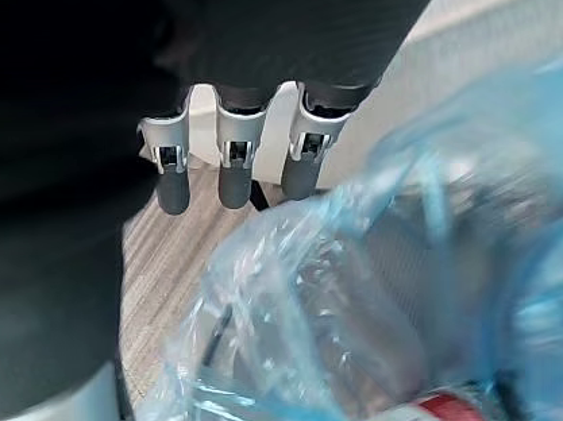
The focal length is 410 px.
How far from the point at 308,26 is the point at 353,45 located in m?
0.010

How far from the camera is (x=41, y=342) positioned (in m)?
0.055

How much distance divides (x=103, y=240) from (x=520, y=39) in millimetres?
213

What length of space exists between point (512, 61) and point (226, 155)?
0.365ft

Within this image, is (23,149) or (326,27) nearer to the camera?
(23,149)

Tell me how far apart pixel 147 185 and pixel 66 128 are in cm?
1.7

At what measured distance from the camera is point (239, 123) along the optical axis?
14.0 centimetres

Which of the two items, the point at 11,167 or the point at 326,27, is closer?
the point at 11,167

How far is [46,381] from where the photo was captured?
58 mm

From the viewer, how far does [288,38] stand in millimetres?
68

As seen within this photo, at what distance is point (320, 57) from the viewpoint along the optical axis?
0.074 metres

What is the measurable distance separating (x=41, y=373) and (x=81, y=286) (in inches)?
0.59

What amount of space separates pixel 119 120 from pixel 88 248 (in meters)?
0.020

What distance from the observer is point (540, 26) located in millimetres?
196

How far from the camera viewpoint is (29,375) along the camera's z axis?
0.056 m

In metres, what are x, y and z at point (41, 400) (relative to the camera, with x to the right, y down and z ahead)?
(-0.038, 0.030, 0.058)

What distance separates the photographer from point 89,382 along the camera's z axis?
6.4cm

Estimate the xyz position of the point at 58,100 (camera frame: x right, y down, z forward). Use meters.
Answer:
(-0.026, -0.013, 0.045)

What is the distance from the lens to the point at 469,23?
20.5 centimetres

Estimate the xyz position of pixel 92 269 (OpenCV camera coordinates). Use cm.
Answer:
(-2.9, 0.9, 5.9)
